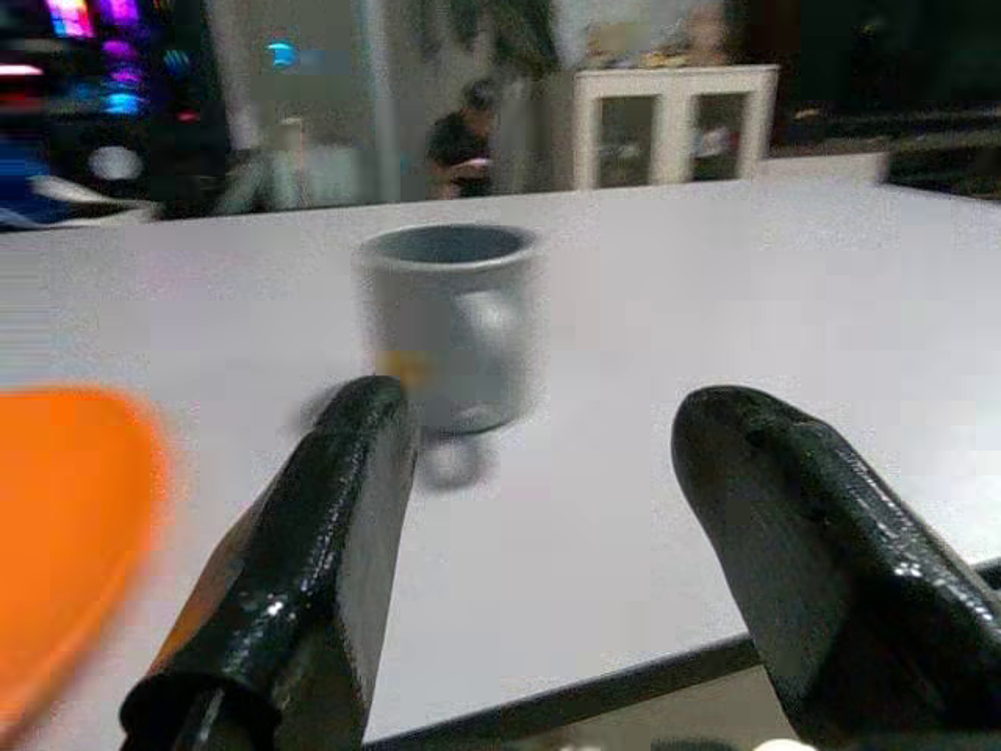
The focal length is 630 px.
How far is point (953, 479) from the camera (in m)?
0.266
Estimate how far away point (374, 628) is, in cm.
7.3
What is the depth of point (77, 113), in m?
0.981
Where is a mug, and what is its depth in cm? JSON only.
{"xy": [455, 319], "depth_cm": 26.7}
